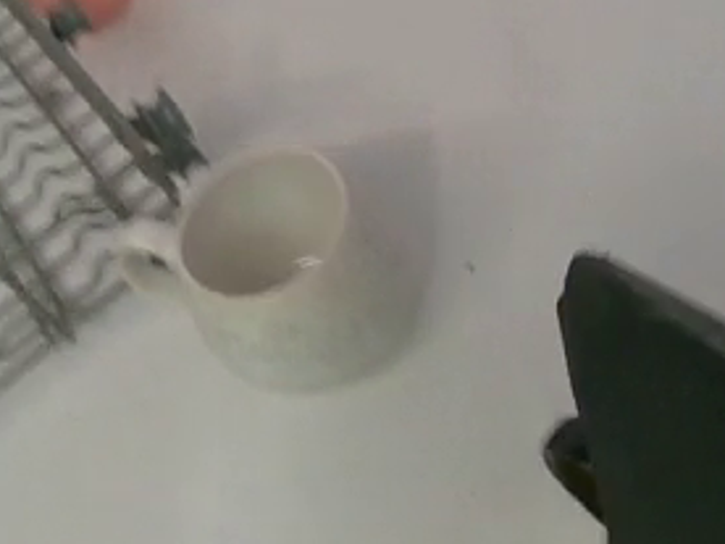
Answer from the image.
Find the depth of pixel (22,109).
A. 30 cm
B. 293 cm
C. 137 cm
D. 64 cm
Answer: D
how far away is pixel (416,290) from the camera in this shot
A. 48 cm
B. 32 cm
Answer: A
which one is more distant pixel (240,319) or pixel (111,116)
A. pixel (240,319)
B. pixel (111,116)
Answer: B
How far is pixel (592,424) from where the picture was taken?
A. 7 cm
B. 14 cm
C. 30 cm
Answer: B
